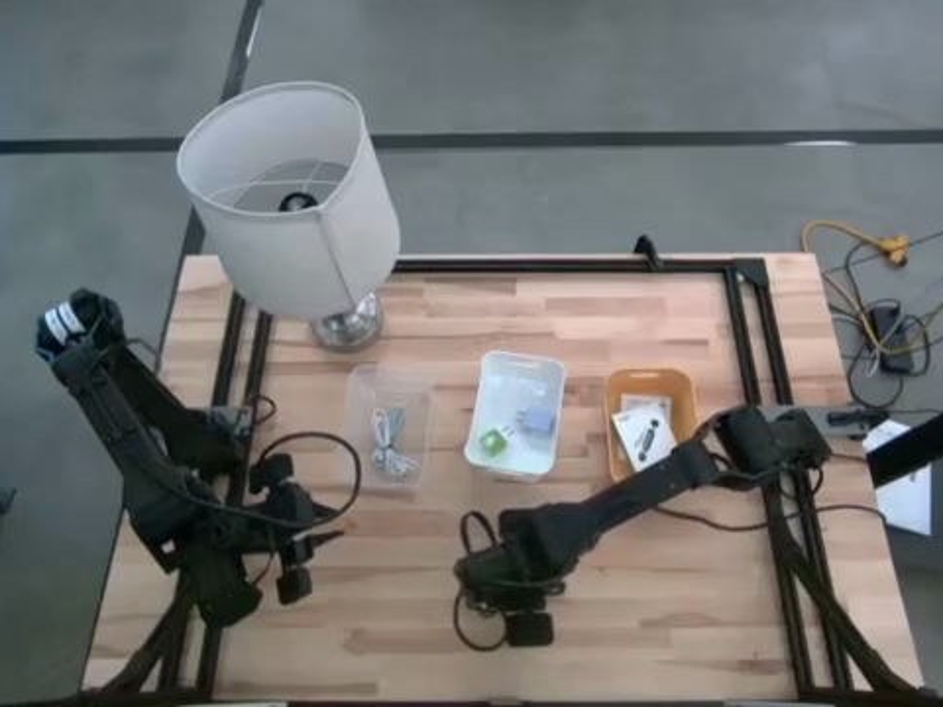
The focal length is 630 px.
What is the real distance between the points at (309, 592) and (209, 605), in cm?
12.5
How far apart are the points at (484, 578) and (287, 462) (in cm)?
29.5
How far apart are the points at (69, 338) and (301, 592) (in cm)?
39.3
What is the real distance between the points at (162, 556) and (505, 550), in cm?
38.1
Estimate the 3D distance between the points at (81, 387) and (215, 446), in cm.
27.2
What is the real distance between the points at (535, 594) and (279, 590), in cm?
33.5
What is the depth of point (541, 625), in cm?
82.0
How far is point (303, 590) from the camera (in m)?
0.735
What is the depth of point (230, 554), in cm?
68.5
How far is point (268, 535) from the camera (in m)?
0.733
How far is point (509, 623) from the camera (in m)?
0.822
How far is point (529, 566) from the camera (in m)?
0.736
